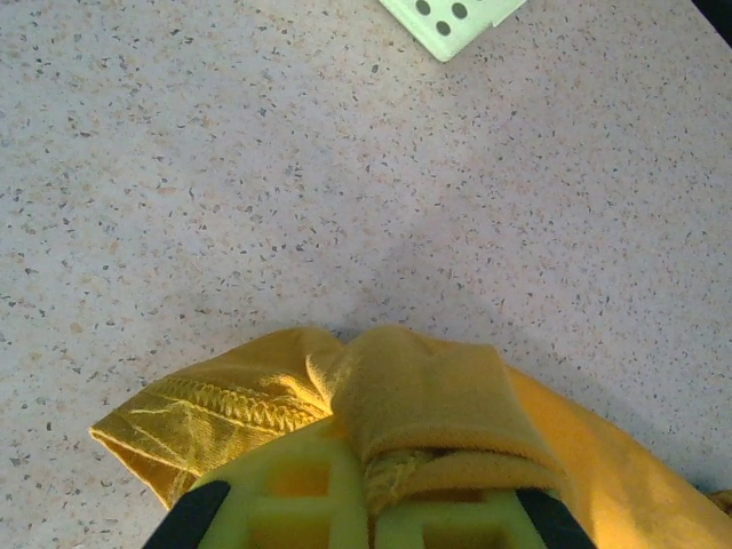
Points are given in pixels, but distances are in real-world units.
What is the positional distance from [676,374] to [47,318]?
0.382 m

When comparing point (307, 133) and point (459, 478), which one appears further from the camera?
point (307, 133)

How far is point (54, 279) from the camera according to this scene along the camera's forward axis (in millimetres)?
180

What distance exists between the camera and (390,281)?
0.237 meters

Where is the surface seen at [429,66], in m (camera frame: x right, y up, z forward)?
(0.037, 0.120, 0.257)

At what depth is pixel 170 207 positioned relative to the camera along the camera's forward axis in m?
0.199

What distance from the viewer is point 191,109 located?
0.206m

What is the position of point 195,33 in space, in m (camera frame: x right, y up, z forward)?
(-0.081, 0.114, 0.209)

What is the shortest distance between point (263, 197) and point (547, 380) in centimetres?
19.9

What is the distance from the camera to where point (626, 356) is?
0.981ft

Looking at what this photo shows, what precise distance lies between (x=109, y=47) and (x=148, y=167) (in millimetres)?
55

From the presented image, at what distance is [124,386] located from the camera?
18.6 cm

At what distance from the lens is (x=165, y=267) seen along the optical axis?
0.196 m

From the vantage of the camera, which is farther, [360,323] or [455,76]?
[455,76]

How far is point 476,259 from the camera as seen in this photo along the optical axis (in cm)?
25.9

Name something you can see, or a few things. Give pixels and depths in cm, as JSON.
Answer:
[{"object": "folded hem", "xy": [435, 400], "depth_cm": 8.1}]

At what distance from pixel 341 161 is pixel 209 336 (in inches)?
4.28

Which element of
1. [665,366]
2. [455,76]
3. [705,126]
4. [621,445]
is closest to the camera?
[621,445]
